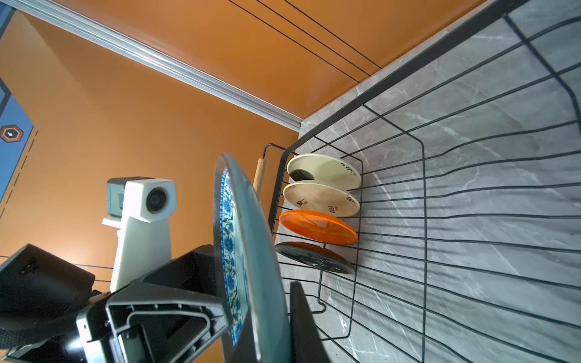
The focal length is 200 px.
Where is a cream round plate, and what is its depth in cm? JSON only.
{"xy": [311, 195], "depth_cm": 42.9}
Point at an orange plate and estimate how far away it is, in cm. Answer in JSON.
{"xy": [313, 224], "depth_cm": 40.5}
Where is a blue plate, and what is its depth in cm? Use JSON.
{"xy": [249, 281], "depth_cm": 6.9}
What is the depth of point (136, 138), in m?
0.65
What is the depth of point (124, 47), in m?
0.63
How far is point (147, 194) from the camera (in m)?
0.17
